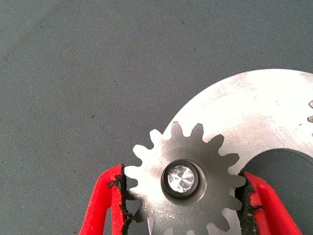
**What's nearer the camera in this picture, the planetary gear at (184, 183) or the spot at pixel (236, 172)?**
planetary gear at (184, 183)

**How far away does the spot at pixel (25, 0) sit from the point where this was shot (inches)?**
6.4

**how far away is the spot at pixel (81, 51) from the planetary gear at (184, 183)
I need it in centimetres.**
10.4

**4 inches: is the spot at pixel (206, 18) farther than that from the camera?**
yep

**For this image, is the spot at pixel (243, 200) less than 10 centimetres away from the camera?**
yep

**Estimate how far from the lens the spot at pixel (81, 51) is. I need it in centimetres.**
15.2

